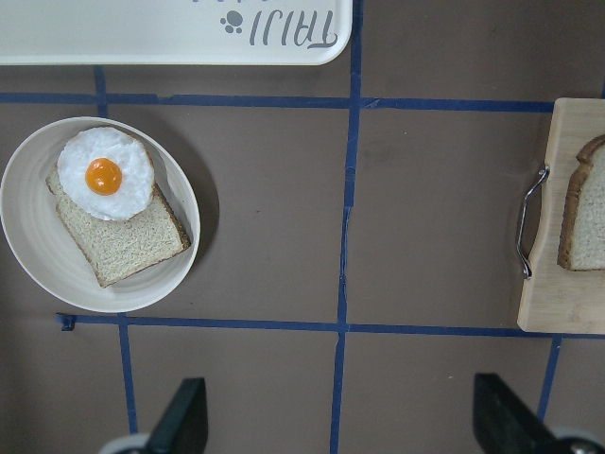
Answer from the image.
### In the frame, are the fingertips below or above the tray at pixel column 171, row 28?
Below.

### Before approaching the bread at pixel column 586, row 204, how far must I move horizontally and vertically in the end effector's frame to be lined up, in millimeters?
right: 255 / up: 56

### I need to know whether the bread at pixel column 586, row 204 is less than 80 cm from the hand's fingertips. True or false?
True.

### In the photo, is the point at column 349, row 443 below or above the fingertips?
Below.

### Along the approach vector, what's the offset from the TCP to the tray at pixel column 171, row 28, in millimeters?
264

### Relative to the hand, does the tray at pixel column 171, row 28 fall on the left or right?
left

